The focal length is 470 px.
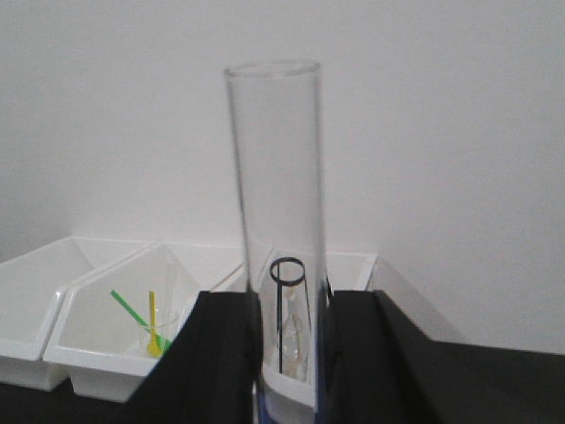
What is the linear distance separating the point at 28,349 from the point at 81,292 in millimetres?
74

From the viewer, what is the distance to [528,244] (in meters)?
0.543

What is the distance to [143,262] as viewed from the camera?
626mm

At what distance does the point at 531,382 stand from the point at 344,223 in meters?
0.268

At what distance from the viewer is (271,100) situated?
0.097 meters

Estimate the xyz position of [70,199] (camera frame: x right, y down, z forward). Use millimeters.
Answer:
(-322, -20, 729)

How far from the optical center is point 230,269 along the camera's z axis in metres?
0.655

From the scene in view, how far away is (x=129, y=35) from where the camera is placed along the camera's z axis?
0.636 metres

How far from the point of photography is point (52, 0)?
661mm

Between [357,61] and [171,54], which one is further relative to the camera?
[171,54]

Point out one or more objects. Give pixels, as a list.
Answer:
- clear glass test tube (275, 204)

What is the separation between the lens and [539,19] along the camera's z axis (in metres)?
0.490

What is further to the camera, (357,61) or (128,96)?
(128,96)

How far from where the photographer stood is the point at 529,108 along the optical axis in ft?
1.680

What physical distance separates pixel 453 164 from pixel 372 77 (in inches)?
5.47

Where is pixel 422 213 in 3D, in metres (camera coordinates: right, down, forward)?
(0.169, 0.002, 0.572)

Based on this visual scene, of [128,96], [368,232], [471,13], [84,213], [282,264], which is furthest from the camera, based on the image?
[84,213]

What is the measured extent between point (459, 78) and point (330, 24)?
0.161 m
